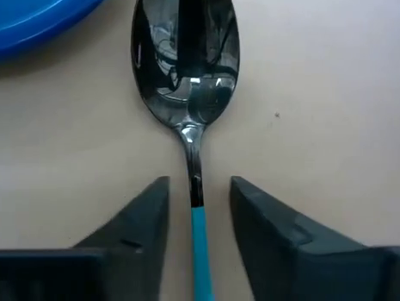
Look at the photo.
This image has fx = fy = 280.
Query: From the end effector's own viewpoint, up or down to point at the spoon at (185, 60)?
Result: Head up to aim at the spoon at (185, 60).
